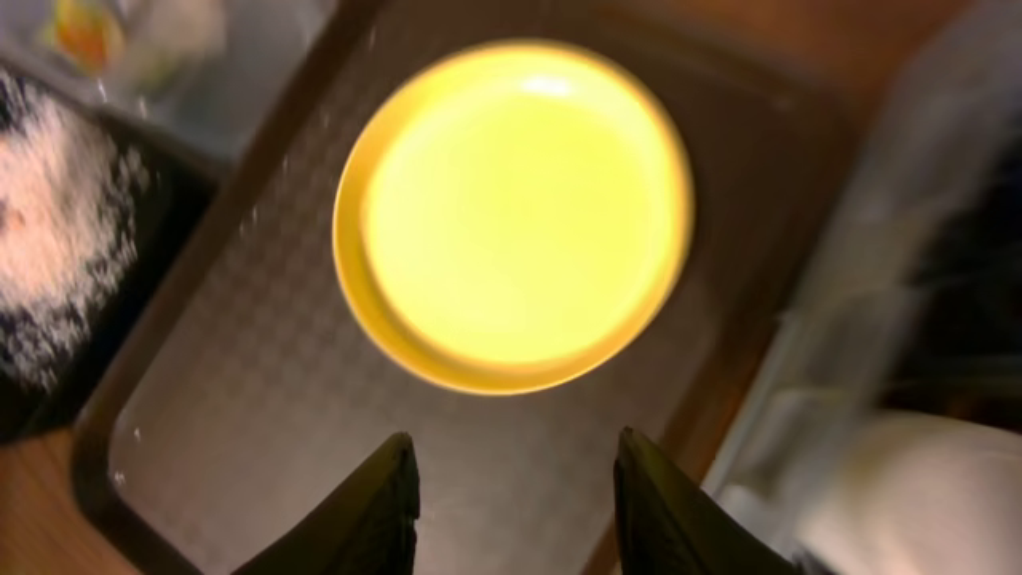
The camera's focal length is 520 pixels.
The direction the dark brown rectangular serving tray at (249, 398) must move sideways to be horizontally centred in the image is right.
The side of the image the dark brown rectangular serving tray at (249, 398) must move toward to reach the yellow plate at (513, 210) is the right.
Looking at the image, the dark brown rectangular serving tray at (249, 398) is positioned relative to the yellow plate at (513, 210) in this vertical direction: down.
